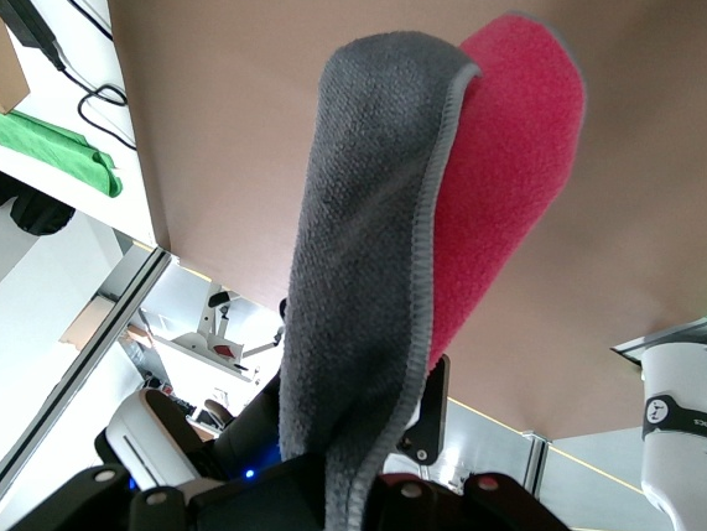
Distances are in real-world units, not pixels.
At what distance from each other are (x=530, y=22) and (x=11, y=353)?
9.993 ft

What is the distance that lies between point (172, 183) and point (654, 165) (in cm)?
82.5

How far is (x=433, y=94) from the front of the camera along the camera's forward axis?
0.14 meters

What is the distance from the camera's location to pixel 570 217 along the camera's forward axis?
0.62m

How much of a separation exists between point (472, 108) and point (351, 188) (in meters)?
0.05

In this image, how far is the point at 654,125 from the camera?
1.566 ft

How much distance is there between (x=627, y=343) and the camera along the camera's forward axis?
2.623 ft

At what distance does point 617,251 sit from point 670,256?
0.204 ft

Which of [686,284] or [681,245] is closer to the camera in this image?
[681,245]

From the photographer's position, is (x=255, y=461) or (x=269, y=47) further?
(x=269, y=47)

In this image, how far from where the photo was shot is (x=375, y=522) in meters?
0.11

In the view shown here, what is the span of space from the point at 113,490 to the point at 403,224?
3.69 inches

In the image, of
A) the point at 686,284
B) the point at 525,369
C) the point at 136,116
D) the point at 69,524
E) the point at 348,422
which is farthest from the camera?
the point at 525,369

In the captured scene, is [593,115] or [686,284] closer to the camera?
[593,115]

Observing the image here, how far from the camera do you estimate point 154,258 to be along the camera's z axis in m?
1.24

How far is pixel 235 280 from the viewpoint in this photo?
1247 millimetres

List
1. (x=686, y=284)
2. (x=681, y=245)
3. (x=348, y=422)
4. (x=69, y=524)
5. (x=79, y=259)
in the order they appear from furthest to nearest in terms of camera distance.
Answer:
(x=79, y=259), (x=686, y=284), (x=681, y=245), (x=348, y=422), (x=69, y=524)

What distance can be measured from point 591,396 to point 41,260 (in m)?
2.54

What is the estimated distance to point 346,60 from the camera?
5.79 inches

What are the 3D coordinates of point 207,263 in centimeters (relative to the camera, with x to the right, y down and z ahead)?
(-37.1, -0.6, 122.6)

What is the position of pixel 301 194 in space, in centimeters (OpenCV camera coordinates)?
(-8.8, -12.0, 82.2)

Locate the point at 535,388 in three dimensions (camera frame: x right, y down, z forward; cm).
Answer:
(41.8, 28.2, 108.2)

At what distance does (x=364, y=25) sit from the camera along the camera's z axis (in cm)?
51.8
